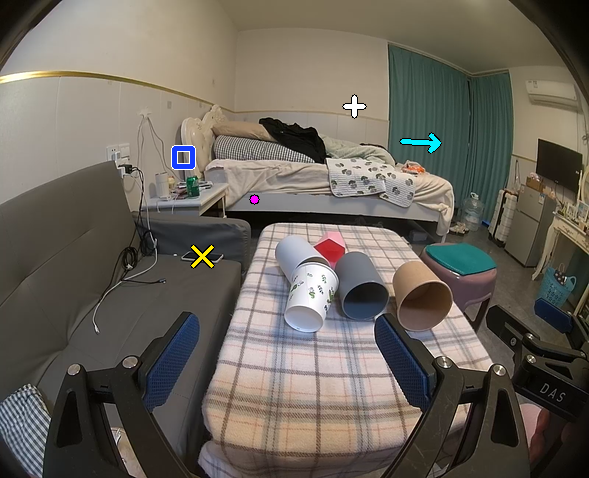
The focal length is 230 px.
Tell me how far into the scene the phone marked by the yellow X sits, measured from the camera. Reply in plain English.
Its depth is about 0.85 meters.
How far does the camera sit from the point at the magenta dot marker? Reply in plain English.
It's 1.53 meters away.
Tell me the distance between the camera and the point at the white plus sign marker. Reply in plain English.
Close to 2.44 meters.
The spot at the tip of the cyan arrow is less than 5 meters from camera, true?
Yes
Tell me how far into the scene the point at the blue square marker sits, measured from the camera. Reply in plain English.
1.44 meters, roughly.
